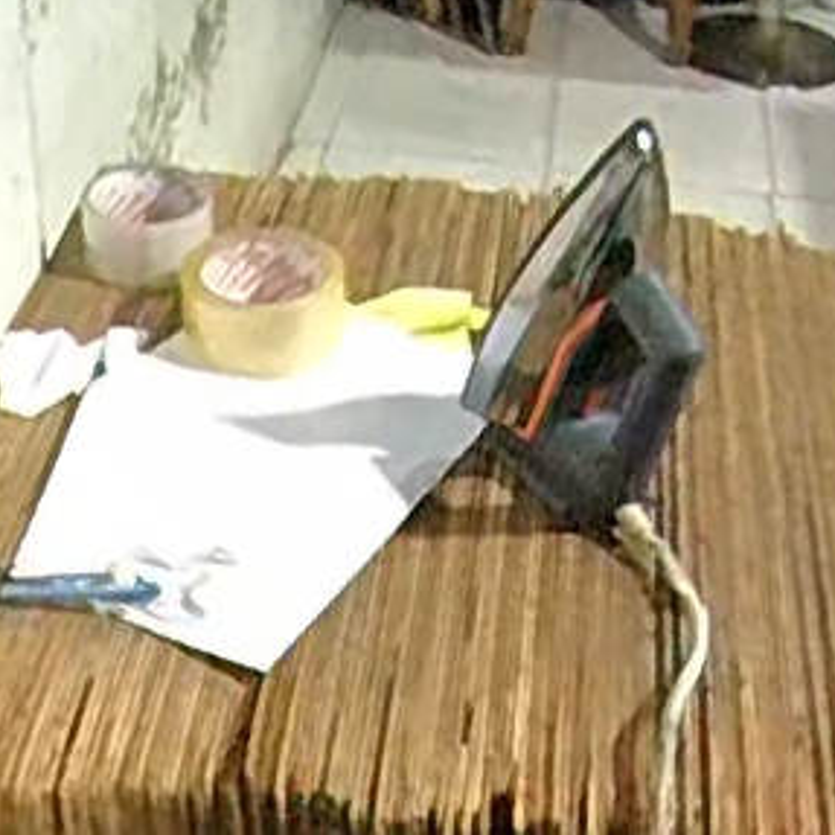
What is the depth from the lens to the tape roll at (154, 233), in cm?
108.7
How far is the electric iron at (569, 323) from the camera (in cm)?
88.8
